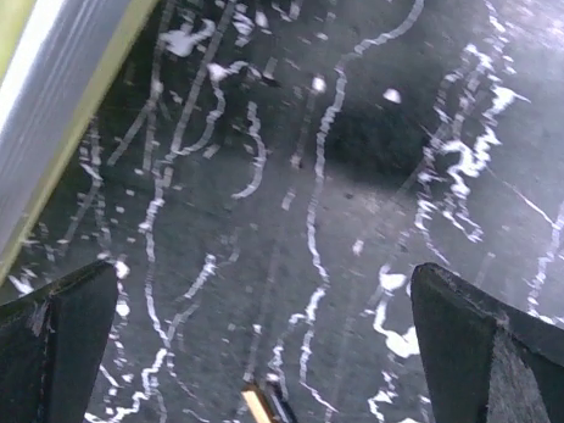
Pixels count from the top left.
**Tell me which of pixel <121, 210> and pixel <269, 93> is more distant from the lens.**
pixel <121, 210>

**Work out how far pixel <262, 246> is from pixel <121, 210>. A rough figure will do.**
3 in

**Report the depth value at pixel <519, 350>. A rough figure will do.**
3 in

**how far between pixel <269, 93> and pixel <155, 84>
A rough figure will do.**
2 in

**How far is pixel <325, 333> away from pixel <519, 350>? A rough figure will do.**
6 in

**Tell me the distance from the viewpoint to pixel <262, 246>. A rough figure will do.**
9 in

